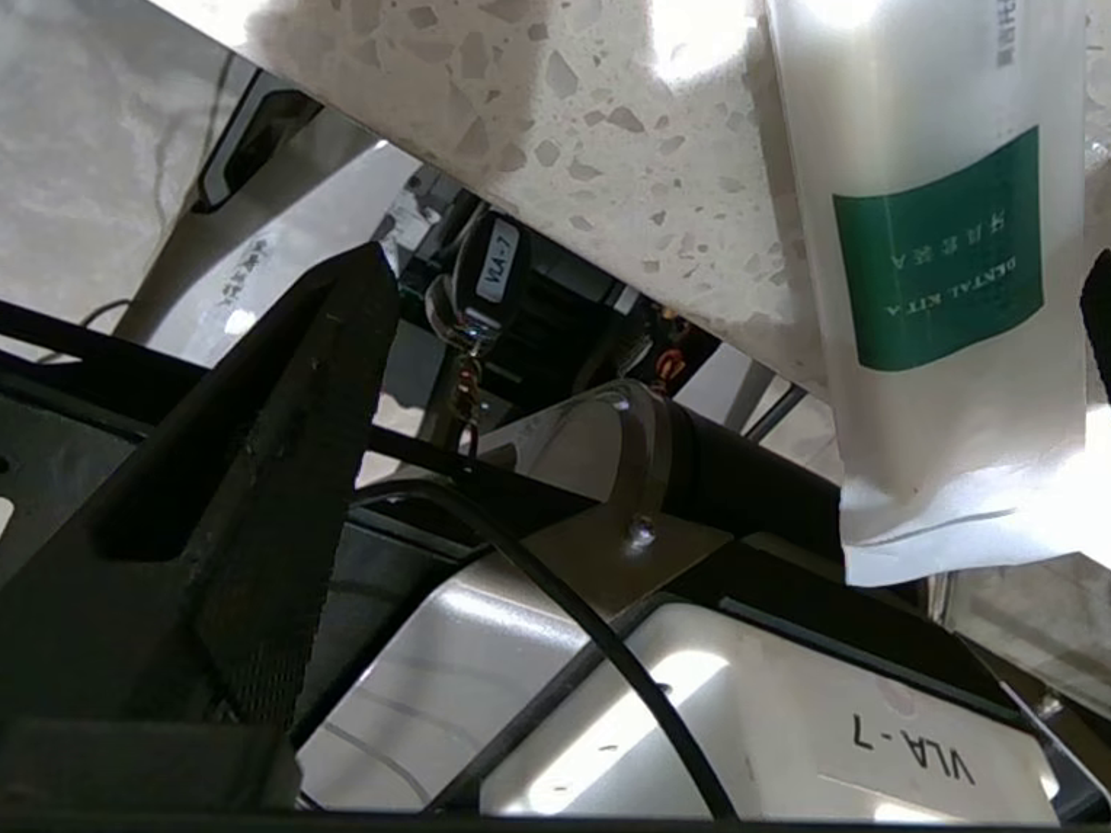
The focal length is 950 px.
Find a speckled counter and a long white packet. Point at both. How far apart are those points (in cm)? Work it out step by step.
Speckled counter: at (548, 89), depth ≈ 11.3 cm
Long white packet: at (941, 237), depth ≈ 11.6 cm
Gap in the image plane ≈ 5.1 cm
Depth gap = 11.6 - 11.3 = 0.3 cm
Straight-line distance = sqrt(gap in the image plane^2 + depth gap^2) = sqrt(5.1^2 + 0.3^2) = 5.1 cm
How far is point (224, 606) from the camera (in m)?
0.08
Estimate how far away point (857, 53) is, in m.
0.10
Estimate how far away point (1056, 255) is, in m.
0.13
